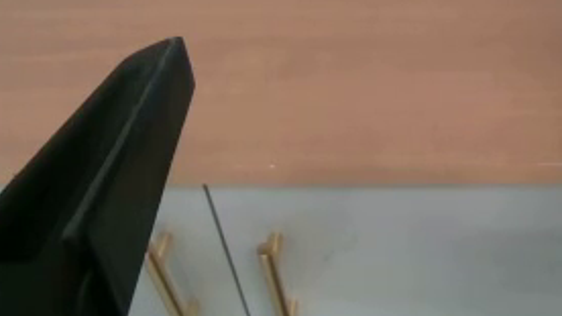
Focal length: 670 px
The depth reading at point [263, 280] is 530 millimeters.
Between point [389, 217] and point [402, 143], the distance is 63 millimeters.
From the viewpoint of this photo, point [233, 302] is 566 millimeters away.
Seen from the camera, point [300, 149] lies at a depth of 409 millimeters.
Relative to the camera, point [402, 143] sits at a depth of 403 millimeters.
